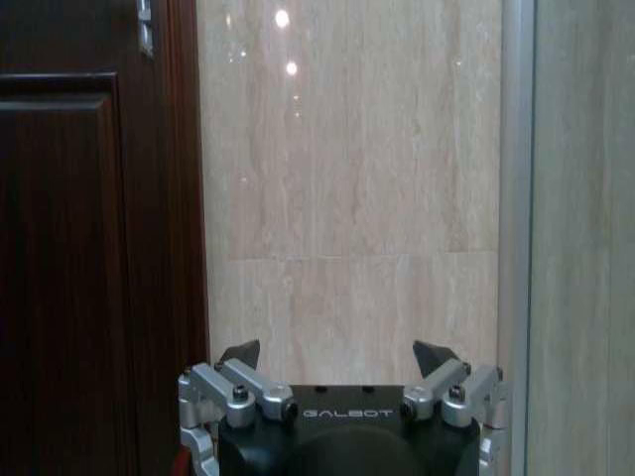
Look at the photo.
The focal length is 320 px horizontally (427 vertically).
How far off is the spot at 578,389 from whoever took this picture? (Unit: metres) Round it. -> 0.58
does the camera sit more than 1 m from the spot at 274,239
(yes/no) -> no
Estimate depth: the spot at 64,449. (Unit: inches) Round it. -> 25
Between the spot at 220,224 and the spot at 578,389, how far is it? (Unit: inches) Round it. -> 26
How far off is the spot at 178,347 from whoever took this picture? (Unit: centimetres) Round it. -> 52
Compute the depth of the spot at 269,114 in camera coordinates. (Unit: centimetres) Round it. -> 52
